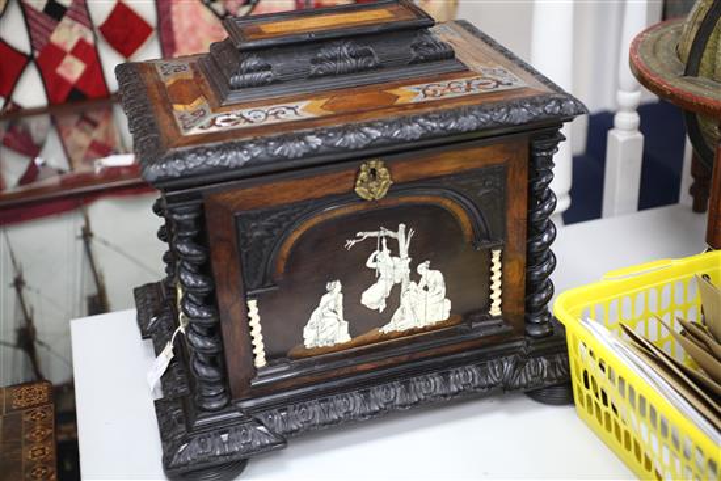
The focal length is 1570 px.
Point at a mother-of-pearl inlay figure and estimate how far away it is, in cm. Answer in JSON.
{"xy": [384, 277], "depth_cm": 148.4}
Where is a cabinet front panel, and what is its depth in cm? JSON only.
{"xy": [367, 264], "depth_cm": 147.0}
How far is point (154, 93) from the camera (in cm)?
150.6
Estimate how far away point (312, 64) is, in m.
1.465
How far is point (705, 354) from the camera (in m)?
1.440
